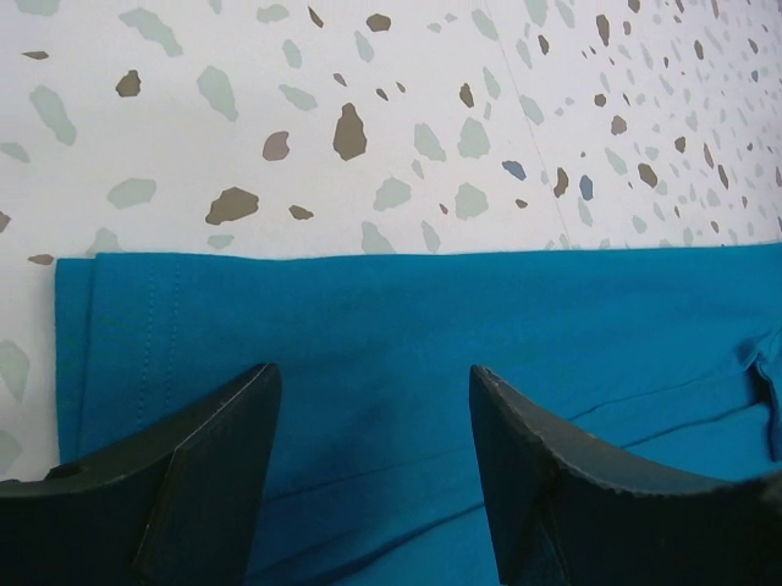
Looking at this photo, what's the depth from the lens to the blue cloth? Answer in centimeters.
around 26.8 centimeters
